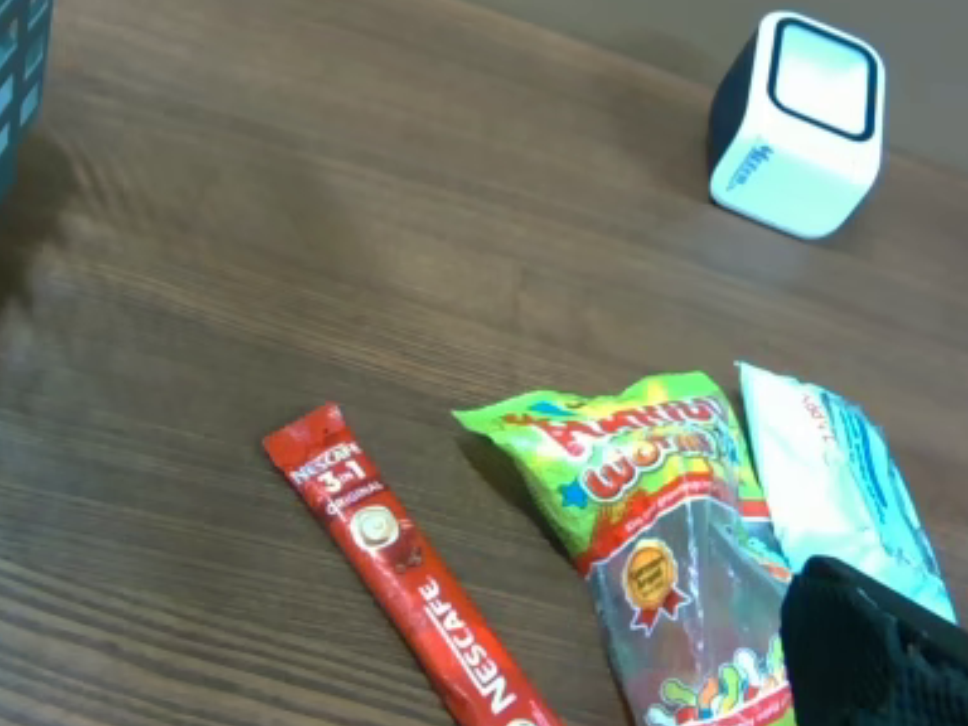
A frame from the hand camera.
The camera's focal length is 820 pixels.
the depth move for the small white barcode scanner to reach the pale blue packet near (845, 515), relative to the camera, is closer
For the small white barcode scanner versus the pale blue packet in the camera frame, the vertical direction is up.
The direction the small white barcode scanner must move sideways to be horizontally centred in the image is left.
